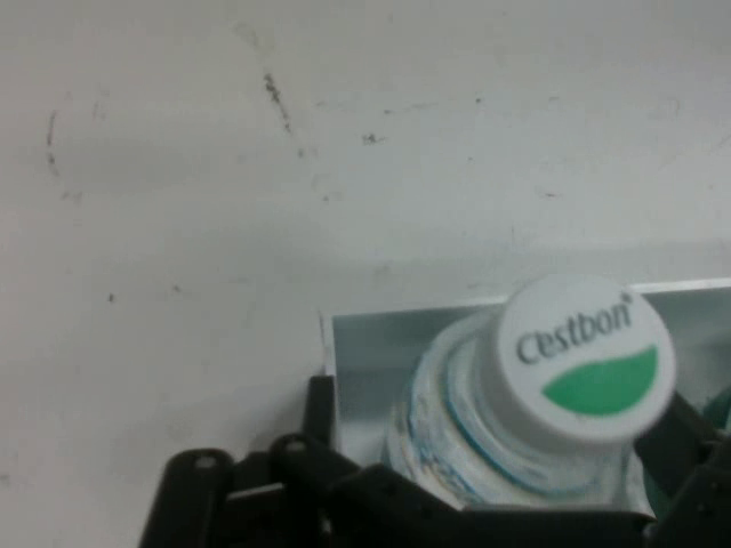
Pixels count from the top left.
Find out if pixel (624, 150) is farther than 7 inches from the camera yes
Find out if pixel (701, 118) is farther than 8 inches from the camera yes
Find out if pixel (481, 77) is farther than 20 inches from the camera no
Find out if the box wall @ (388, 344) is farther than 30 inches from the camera no
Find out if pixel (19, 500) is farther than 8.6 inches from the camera yes
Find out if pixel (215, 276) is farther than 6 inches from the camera yes
